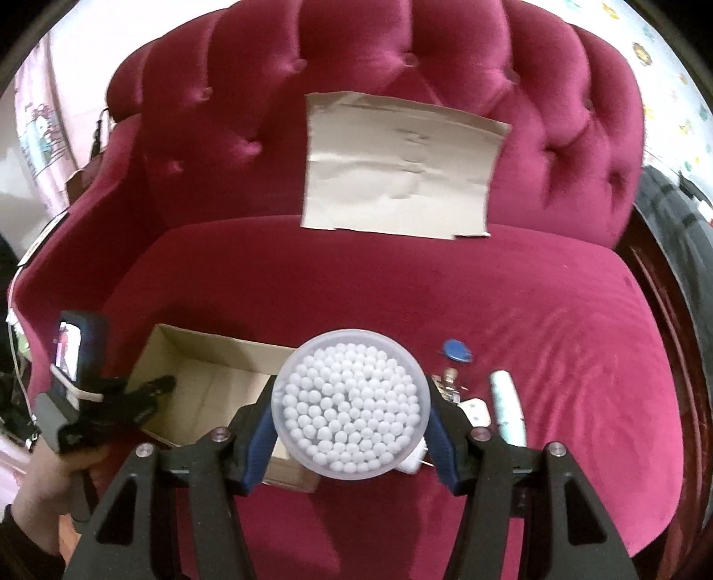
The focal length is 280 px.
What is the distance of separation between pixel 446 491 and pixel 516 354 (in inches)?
6.97

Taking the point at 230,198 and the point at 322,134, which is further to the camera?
the point at 230,198

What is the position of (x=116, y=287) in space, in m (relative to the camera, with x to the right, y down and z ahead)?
(-0.476, -0.043, 0.403)

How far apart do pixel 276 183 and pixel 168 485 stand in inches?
19.38

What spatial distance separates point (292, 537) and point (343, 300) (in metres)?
0.279

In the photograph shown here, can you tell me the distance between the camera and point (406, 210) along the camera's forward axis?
1.386 ft

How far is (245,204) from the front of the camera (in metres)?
0.484

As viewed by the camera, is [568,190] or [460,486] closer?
[460,486]

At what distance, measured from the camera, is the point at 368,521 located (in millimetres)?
196

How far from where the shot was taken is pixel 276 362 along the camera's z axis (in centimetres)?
25.6

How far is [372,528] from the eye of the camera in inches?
7.53

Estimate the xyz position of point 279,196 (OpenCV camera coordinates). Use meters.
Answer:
(-0.133, -0.209, 0.468)

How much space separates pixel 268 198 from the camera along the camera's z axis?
472 mm

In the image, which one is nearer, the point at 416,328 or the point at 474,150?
the point at 416,328

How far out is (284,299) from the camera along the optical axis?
355 millimetres

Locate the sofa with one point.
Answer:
[512,303]

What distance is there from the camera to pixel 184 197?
48.2cm

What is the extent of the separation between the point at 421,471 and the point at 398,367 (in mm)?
184
